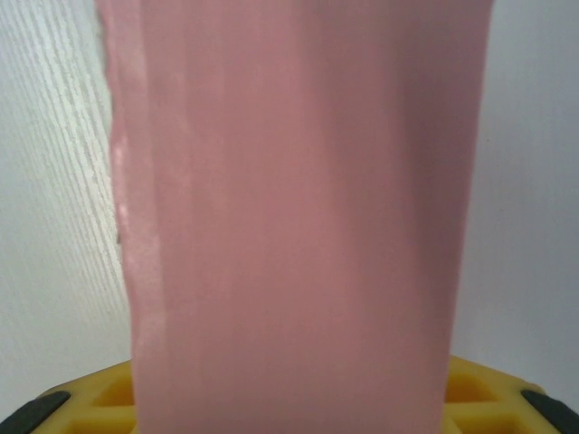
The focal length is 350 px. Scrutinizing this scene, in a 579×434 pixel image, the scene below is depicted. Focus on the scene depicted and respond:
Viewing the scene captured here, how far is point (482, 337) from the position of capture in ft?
0.523

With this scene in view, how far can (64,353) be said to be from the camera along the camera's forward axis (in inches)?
6.05

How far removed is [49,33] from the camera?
126 millimetres

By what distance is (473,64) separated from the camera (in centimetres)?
13.2

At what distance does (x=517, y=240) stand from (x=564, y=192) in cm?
2.7

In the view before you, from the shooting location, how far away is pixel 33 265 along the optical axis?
0.144 metres

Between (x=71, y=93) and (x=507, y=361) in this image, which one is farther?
(x=507, y=361)

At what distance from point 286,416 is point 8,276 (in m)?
0.151

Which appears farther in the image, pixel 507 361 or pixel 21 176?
pixel 507 361

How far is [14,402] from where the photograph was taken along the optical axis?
0.158 meters

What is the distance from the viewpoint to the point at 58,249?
0.468 ft

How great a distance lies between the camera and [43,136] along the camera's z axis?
13.4cm

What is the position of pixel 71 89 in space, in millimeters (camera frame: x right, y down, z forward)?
(-82, -48, 130)

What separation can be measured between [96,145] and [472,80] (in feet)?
0.478

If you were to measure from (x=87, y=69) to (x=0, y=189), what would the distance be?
0.059 meters

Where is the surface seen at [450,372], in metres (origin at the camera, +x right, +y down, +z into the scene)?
(0.032, 0.031, 0.071)
